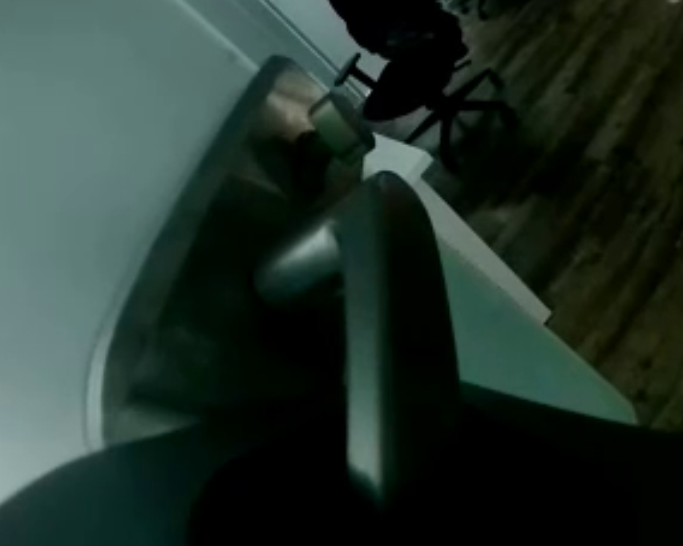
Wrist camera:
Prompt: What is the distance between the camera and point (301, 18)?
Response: 224.8 cm

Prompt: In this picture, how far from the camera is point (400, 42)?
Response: 147.3 cm

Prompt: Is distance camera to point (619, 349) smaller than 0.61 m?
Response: nope

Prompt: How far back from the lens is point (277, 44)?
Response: 230.6 cm

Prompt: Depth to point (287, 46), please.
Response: 233.6 cm

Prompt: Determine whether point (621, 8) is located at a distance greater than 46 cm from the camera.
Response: yep

